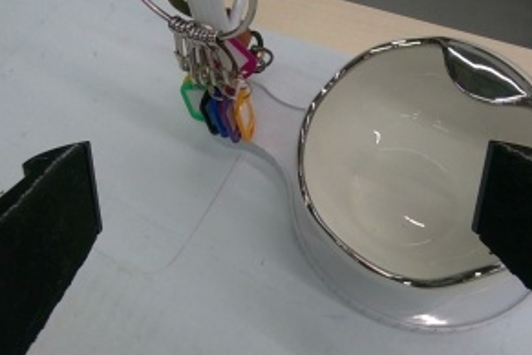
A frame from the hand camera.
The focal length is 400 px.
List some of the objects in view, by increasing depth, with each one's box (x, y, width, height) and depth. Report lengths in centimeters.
colorful key tag: [223, 38, 35, 41]; 25.3 cm
colorful key tag: [219, 99, 22, 44]; 26.6 cm
colorful key tag: [234, 88, 22, 55]; 27.6 cm
colorful key tag: [181, 75, 24, 46]; 27.9 cm

